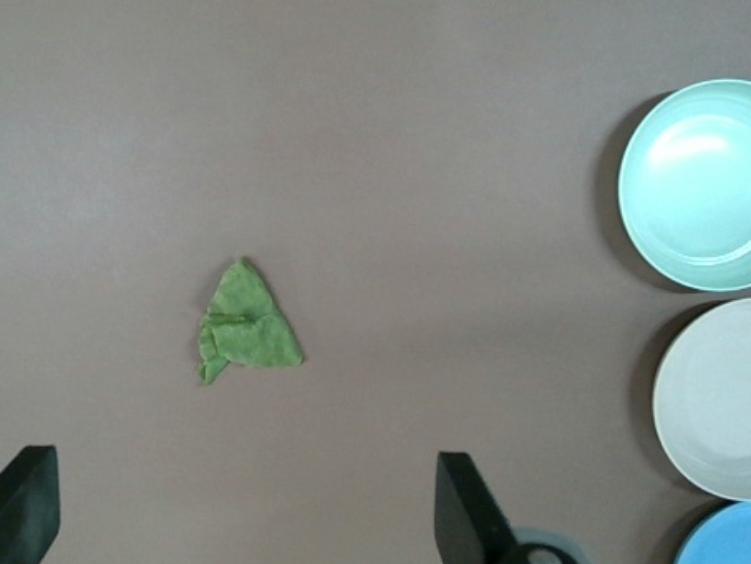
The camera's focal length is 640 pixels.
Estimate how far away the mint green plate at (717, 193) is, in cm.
60.0
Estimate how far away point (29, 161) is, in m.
0.61
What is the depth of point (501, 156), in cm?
61.6
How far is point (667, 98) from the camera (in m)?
0.59
